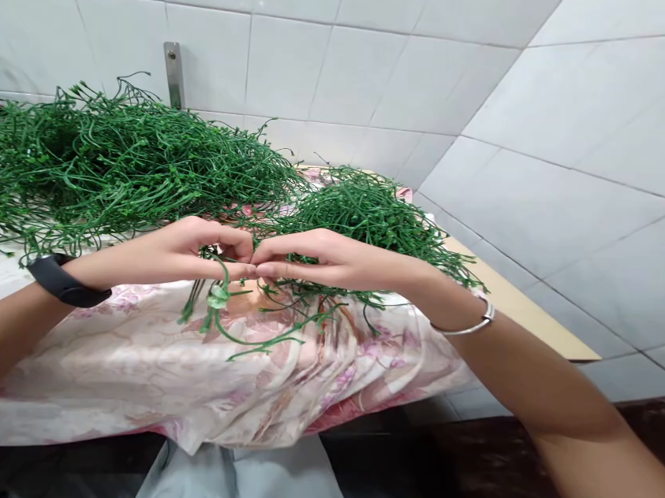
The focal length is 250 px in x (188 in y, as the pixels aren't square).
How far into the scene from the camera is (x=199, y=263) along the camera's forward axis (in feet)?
0.478

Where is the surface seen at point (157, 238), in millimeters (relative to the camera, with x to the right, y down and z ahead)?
(-111, -8, 137)

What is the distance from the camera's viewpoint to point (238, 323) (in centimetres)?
21.1

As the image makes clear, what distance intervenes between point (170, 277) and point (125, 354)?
103 mm

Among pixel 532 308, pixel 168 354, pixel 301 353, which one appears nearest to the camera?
pixel 168 354

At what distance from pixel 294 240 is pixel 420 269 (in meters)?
0.091

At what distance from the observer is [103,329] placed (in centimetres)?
16.6

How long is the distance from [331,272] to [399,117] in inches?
26.26

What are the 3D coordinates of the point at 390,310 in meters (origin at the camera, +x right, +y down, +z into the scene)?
(0.054, 0.081, 0.277)

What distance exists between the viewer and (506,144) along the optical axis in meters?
0.634

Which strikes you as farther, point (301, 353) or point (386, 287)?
point (301, 353)

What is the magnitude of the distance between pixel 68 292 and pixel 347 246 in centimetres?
18.2

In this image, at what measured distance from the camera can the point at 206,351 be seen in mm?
183

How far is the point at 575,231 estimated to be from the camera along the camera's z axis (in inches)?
20.92

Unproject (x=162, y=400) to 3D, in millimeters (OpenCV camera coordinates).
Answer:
(-162, 198, 212)

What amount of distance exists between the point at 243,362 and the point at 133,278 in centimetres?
12.5

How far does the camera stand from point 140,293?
0.204m

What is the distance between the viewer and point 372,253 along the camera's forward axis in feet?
0.611

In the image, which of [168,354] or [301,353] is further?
[301,353]

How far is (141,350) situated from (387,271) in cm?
20.2

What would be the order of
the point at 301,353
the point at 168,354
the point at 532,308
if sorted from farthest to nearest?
the point at 532,308 → the point at 301,353 → the point at 168,354

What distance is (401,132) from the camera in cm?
69.1

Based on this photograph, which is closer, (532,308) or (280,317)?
(280,317)
